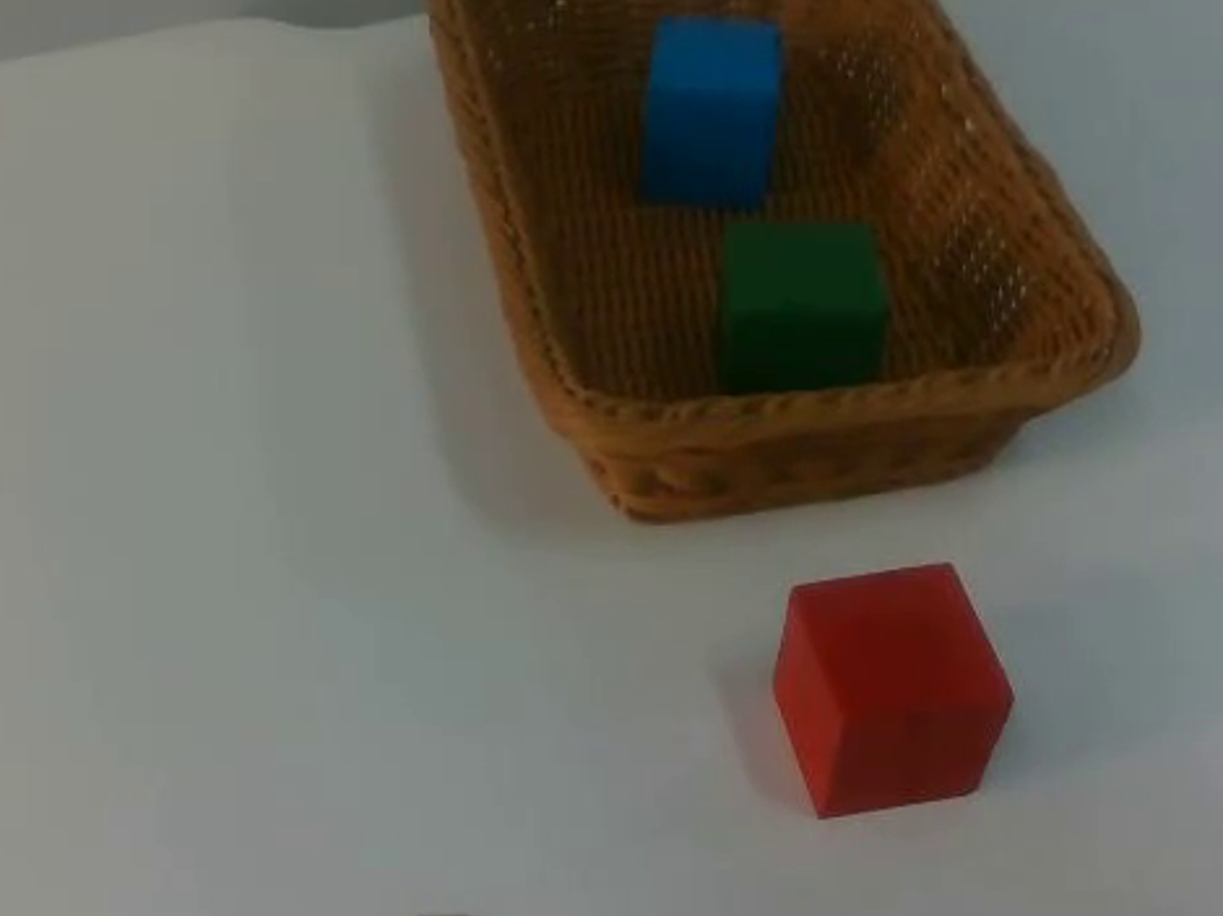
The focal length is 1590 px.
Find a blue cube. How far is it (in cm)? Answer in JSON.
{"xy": [709, 110], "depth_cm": 59.5}
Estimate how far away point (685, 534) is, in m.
0.53
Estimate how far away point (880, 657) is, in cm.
43.9
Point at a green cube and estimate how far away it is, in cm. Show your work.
Position in the image: (805, 305)
Edge pixels: (719, 307), (888, 307)
Size in pixels = 888 − 719 = 169 px
Real size ≈ 5.3 cm
Depth = focal length × real size ÷ size in pixels = 1590 × 5.3 ÷ 169 = 49.9 cm
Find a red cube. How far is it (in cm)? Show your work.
Position in the image: (891, 688)
Edge pixels: (873, 575), (911, 803)
Size in pixels = √((911 − 873)² + (803 − 575)²) = 231 px
Real size ≈ 6.7 cm
Depth = focal length × real size ÷ size in pixels = 1590 × 6.7 ÷ 231 = 46.1 cm
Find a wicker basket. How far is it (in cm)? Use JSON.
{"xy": [591, 430], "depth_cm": 47.4}
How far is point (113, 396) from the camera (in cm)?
57.0
